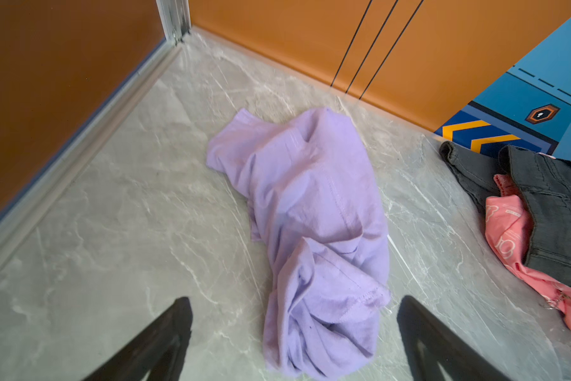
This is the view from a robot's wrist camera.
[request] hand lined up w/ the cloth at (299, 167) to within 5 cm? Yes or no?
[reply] Yes
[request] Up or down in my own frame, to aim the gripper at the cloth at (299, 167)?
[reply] Down
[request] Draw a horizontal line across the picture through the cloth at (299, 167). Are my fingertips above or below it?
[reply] Below
